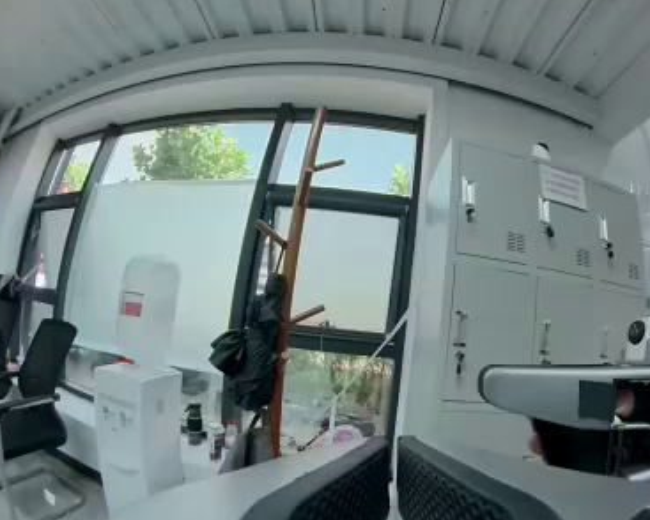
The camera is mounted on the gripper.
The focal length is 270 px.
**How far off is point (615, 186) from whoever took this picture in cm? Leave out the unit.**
71

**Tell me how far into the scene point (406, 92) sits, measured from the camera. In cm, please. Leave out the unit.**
151

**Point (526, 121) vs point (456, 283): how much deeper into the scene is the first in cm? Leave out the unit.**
62

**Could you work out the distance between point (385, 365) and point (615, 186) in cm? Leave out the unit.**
144

